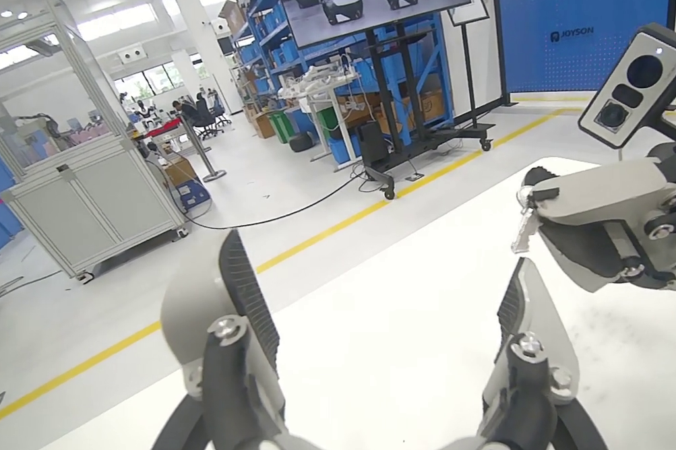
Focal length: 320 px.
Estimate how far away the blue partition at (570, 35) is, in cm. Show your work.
True size ≈ 131.7 cm
Edge pixels: (504, 51), (667, 13)
Size in pixels = √((667 - 504)² + (51 - 13)²) = 167 px
Depth = focal length · true size / size in pixels = 320 · 131.7 / 167 = 252.4 cm
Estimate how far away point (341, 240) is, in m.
2.026
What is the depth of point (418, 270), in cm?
47.0
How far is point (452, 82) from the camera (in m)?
2.989
